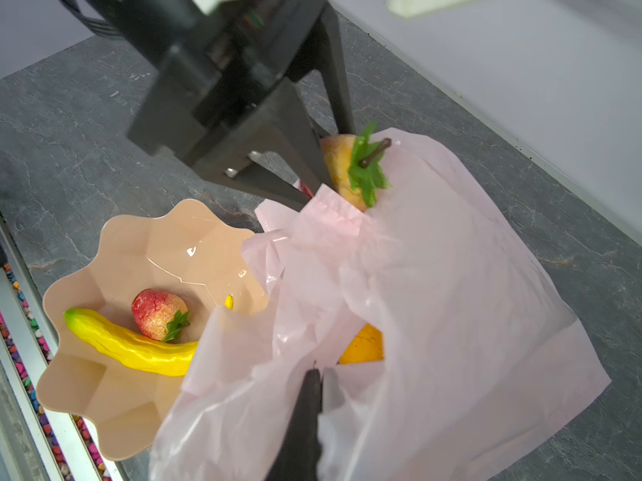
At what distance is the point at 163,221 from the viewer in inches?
13.11

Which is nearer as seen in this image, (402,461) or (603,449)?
(402,461)

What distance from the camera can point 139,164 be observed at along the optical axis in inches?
17.10

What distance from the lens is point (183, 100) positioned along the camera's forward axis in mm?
91

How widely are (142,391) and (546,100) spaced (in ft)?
2.186

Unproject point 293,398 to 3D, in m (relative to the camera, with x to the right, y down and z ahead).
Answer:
(-0.008, 0.043, 0.079)

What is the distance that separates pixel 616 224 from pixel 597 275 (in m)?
0.096

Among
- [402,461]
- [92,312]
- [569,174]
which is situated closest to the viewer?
[402,461]

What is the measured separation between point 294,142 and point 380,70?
1.680ft

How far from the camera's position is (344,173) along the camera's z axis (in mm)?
125

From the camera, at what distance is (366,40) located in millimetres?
551

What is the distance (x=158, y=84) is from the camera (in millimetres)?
89

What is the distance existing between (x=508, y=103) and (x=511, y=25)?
0.344ft

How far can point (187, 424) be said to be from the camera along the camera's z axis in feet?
0.263

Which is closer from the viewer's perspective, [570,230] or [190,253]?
[190,253]

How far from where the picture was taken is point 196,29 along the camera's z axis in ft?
0.283

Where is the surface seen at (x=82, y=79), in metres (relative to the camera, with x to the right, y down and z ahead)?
(-0.450, -0.283, 0.491)

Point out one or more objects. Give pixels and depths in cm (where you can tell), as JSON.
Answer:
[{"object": "bowl", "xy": [130, 257], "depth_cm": 33.7}, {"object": "pear", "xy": [340, 166], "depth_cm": 12.5}, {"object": "orange fruit", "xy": [362, 346]}, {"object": "pale pink plastic bag", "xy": [449, 292]}]
